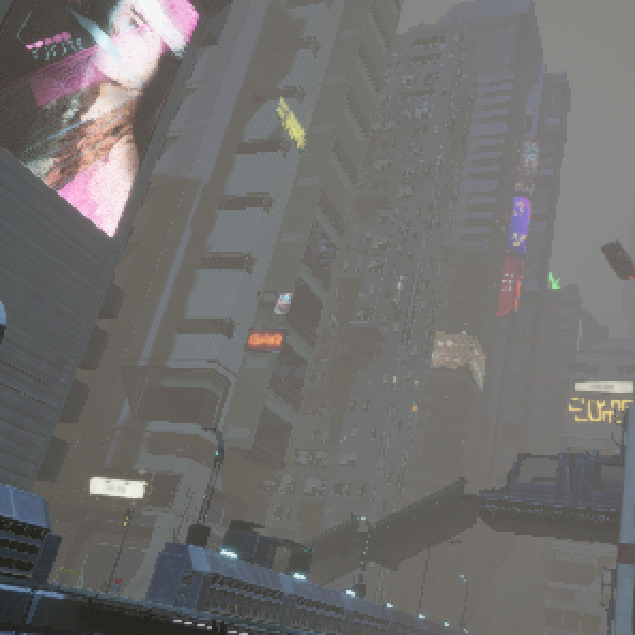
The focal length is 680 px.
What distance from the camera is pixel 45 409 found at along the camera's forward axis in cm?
3081

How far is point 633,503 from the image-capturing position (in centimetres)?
3376

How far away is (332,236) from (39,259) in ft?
123

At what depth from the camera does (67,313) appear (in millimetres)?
31974

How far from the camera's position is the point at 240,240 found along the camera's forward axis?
5982 cm

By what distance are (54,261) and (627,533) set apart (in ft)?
100.0

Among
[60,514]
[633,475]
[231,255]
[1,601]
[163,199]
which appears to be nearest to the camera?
[1,601]

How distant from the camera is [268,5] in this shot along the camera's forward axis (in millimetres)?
74352

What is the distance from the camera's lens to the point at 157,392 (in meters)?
56.5

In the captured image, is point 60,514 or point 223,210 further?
point 223,210

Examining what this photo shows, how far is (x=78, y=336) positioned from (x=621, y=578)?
94.6 ft

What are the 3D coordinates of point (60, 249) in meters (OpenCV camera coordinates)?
(-10.63, -2.69, 31.86)

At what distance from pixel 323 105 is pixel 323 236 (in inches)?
518

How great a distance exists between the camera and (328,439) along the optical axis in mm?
74241

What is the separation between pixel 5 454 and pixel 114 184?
14.7 metres

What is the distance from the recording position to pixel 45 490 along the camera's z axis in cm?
5581

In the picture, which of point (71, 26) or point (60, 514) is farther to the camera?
point (60, 514)

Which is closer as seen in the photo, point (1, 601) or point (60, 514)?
point (1, 601)

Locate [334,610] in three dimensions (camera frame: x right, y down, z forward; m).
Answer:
(0.87, 13.52, 30.43)

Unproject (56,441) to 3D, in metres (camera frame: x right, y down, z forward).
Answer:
(-12.25, 6.20, 34.92)

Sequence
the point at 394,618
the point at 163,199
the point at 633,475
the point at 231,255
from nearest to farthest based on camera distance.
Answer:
the point at 633,475 → the point at 394,618 → the point at 231,255 → the point at 163,199

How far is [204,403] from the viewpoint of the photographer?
5418cm

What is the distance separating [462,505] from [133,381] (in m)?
29.8
